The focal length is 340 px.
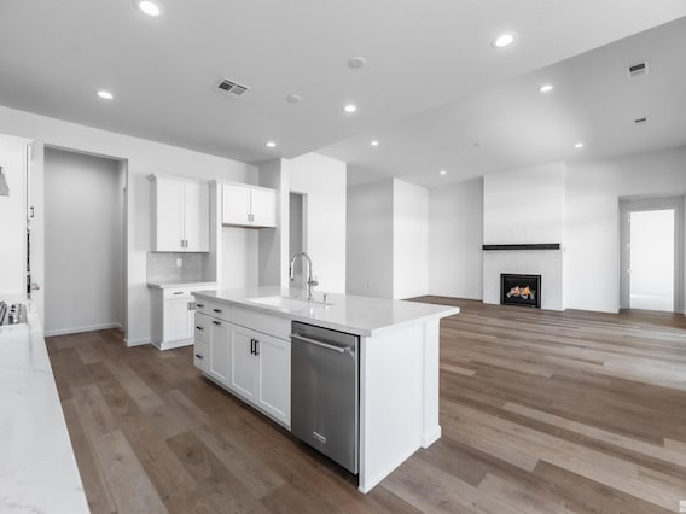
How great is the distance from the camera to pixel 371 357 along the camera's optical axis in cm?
175

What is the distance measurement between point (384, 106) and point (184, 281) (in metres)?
3.68

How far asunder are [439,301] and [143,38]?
24.9 feet

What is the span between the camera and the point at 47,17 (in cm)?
225

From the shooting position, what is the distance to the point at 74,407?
105 inches

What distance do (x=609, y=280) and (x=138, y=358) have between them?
326 inches

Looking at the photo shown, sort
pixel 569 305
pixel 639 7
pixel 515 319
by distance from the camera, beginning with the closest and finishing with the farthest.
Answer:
1. pixel 639 7
2. pixel 515 319
3. pixel 569 305

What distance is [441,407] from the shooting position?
2695 mm

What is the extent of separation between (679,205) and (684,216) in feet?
0.84

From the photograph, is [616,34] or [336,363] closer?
[336,363]

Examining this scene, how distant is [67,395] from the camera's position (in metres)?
2.88

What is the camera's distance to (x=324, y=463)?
1.97 m

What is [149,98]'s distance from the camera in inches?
134

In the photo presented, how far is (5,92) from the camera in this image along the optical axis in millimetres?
3242

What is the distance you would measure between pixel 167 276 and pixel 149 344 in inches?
37.3

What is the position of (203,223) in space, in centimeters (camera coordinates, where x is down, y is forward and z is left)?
(-48, 484, 201)

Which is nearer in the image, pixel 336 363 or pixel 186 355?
pixel 336 363

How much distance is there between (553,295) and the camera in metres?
7.12

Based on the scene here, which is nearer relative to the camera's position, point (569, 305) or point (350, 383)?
point (350, 383)

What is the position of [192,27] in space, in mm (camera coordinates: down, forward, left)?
(-1611, 2357, 1054)

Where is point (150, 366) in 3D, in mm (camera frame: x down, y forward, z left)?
(1178, 3628, 2080)

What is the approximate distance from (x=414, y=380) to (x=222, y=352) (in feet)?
5.53

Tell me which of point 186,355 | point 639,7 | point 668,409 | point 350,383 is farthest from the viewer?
point 186,355
